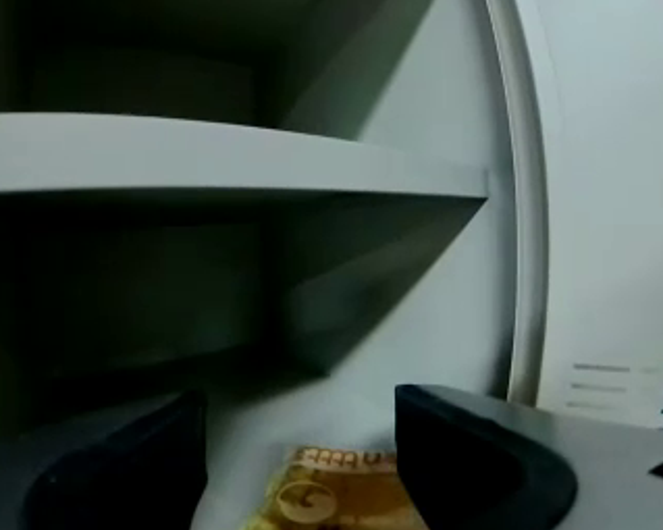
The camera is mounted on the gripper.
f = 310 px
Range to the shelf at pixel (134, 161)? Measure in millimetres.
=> 70
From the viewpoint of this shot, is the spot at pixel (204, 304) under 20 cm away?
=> no
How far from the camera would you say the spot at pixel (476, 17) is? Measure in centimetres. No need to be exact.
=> 17
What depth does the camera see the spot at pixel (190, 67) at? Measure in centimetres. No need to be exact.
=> 36
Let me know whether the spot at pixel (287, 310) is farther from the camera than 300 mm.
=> yes
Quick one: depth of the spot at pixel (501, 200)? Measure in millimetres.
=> 185
